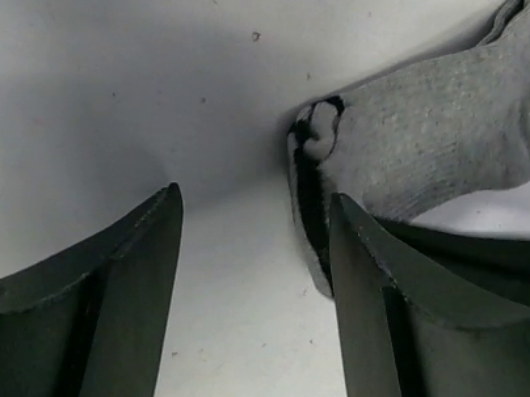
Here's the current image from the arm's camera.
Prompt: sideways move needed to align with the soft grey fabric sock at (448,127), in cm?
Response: right: 7

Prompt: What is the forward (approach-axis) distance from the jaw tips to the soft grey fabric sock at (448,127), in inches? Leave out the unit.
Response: 2

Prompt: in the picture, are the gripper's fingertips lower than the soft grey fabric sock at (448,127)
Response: yes

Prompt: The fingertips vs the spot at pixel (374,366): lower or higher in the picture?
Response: higher

